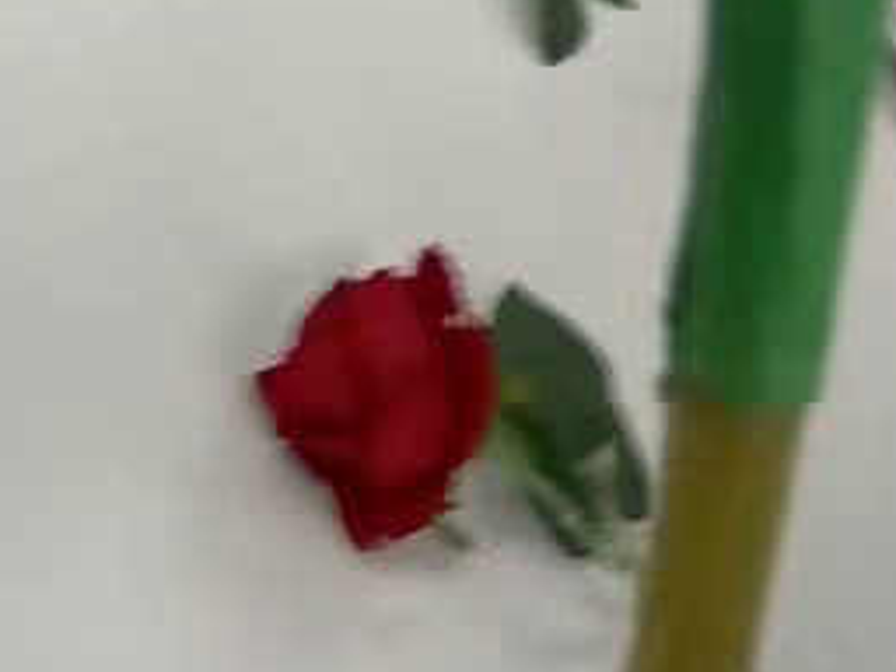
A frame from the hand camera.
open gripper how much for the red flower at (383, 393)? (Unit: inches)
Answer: Around 2.8 inches
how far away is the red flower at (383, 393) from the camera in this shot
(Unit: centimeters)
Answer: Around 40.9 centimeters
